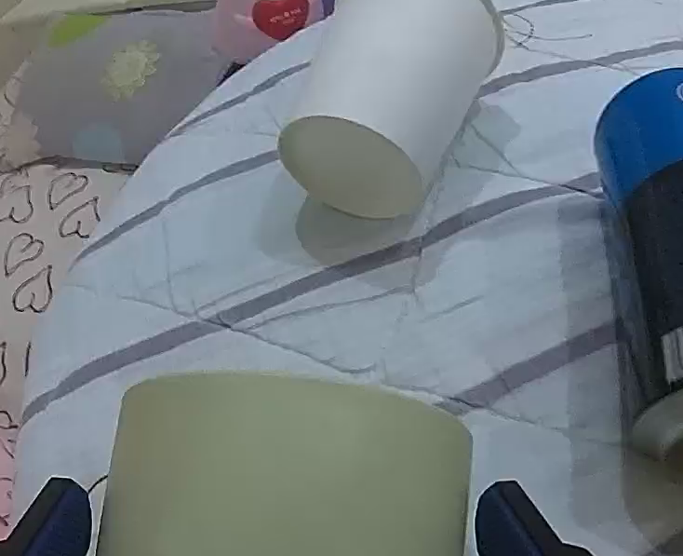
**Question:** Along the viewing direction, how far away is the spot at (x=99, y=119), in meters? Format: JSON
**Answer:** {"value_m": 0.939}

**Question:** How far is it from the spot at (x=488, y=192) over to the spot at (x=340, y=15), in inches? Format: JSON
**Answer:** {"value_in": 3.5}

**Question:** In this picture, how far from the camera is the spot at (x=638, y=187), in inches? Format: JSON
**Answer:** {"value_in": 6.0}

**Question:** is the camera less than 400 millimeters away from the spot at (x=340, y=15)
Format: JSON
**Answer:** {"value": true}

